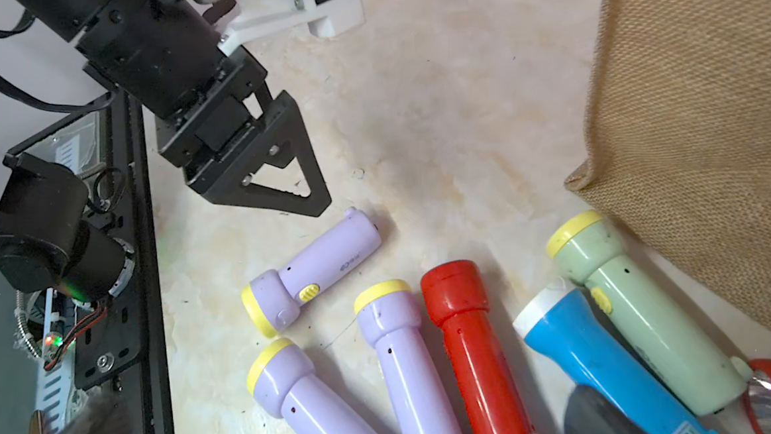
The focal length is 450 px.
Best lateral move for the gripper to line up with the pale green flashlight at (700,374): right.
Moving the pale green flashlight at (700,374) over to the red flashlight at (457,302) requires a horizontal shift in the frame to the left.
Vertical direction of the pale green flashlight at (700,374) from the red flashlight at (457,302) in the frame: down
